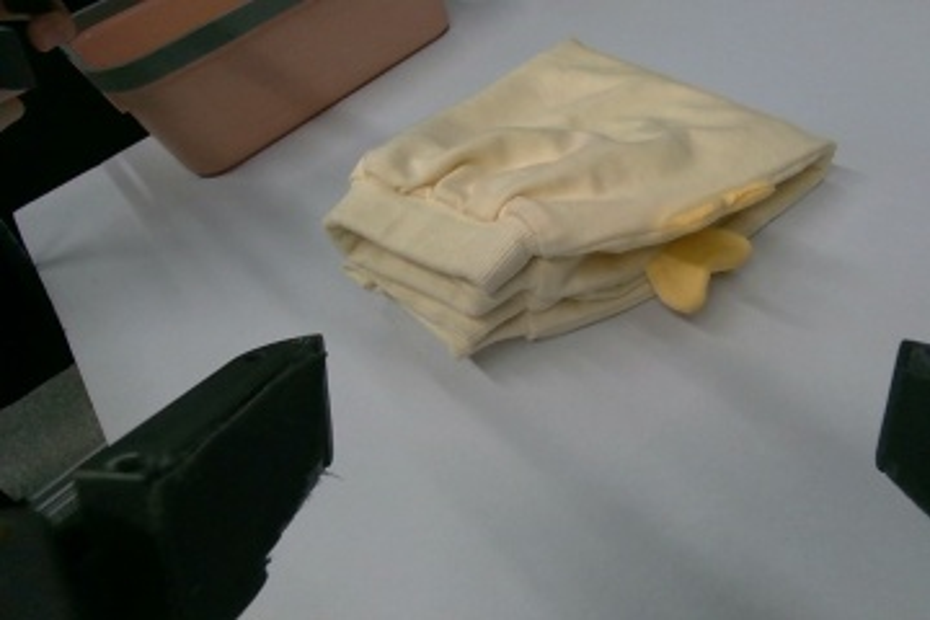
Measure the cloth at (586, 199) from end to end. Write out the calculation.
Physical size ~ 18.4 cm
Edge pixels: (403, 304), (746, 108)
Apparent size = sqrt((746 - 403)**2 + (304 - 108)**2) = 395 px
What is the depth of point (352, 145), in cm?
39.8
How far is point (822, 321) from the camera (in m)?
0.22
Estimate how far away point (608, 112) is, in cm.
28.3
